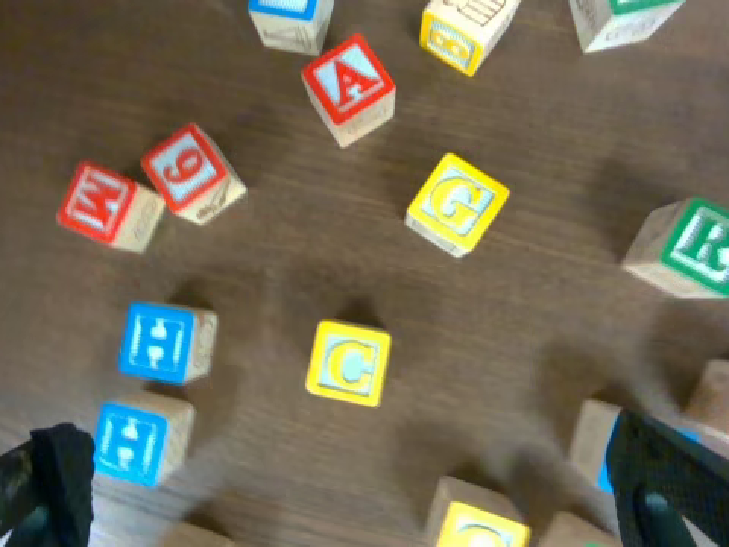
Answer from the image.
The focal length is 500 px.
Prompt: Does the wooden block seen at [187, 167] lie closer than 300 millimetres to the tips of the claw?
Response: Yes.

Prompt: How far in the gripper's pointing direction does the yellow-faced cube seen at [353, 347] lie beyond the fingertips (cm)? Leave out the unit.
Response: 9.7

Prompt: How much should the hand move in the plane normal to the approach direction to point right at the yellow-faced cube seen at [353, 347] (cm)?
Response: 0.8 right, 4.3 down

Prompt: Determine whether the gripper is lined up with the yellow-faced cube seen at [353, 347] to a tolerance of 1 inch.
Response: No.

